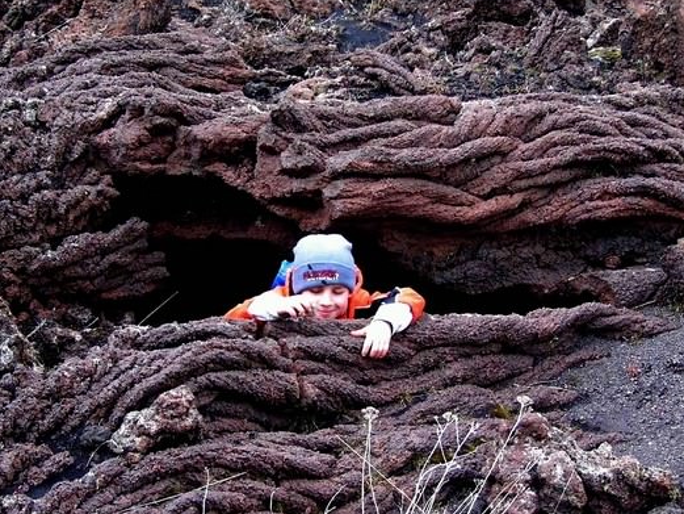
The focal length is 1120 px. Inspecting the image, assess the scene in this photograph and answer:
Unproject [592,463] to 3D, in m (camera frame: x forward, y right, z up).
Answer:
(3.33, 0.74, -0.61)

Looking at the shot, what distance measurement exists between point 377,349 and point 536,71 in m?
2.74

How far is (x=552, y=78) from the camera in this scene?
6.03 meters

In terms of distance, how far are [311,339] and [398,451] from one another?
600 millimetres

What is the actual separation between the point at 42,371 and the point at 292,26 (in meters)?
3.31

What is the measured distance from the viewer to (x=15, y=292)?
478 cm

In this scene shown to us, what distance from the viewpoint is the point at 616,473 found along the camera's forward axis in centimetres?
332

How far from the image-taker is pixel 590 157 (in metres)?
5.10

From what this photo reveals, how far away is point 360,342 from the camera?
4.05 m

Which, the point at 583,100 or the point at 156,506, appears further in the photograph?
the point at 583,100

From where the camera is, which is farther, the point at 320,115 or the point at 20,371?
the point at 320,115

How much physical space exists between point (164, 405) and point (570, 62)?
359cm

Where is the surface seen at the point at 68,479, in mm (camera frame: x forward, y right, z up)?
(3429, -843, -685)

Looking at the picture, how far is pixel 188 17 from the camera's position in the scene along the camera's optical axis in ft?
22.7

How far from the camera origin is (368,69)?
5980mm

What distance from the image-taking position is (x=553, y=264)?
5213mm

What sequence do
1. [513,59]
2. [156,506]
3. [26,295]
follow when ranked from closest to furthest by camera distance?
[156,506]
[26,295]
[513,59]

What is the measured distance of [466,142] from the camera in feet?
16.7

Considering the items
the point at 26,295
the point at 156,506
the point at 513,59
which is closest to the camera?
the point at 156,506

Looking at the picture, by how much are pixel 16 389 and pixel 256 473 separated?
3.01ft

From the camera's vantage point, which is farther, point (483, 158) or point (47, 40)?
point (47, 40)

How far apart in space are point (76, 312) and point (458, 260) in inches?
70.0

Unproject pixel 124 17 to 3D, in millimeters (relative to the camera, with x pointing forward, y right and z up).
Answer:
(6489, -1268, 1390)
